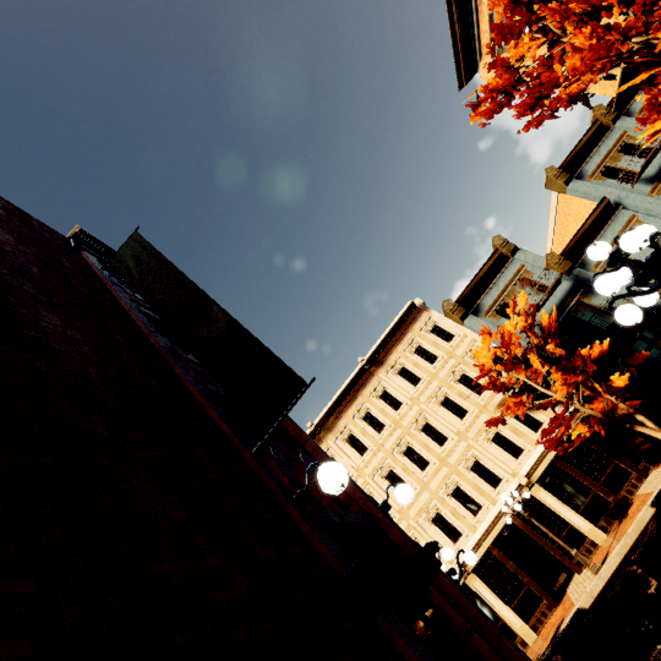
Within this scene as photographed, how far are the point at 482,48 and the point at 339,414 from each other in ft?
66.2

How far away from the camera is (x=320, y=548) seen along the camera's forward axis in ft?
12.1

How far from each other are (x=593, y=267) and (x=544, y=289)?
3169 millimetres

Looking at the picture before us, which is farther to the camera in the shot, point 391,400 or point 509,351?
point 391,400

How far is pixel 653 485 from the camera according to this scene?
16.1 meters

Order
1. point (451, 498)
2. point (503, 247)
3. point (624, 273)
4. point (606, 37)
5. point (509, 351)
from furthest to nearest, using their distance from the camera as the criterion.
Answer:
point (503, 247)
point (451, 498)
point (509, 351)
point (606, 37)
point (624, 273)

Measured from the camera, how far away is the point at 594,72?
9697 millimetres

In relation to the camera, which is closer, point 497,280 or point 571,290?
point 571,290

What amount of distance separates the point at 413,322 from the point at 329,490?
2140 cm

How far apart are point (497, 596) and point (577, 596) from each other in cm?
368

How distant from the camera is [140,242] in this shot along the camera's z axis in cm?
697

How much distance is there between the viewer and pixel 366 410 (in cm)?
2370

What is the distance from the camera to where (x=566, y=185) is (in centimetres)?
2353

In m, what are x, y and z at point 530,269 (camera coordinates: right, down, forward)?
(11.27, -3.47, 22.77)

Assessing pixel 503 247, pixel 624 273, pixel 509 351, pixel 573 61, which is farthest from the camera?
pixel 503 247

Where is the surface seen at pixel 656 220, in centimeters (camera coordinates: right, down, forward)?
(1693, -575, 2124)

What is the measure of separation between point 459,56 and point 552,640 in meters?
24.1

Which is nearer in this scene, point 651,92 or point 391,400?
point 651,92

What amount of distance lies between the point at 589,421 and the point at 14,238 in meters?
19.7

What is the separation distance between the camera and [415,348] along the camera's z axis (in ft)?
78.9

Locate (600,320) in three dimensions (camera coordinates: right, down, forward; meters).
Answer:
(13.51, -0.57, 20.59)

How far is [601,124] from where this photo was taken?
24.1 meters

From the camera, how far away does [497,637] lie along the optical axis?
5360mm
